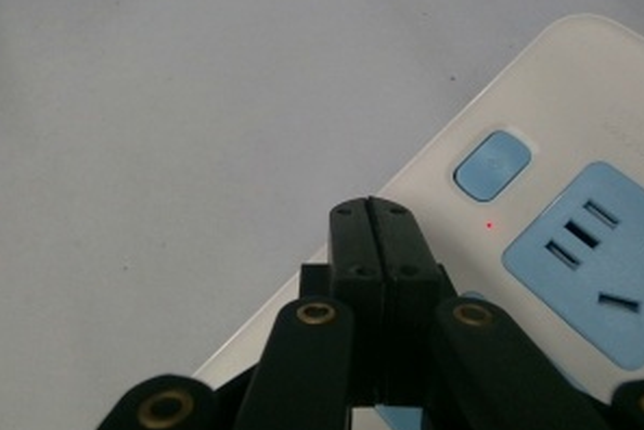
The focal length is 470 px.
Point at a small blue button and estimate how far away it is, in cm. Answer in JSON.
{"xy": [495, 163], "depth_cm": 11.2}
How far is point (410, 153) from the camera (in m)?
0.15
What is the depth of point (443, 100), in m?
0.15
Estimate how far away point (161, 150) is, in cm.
17.0
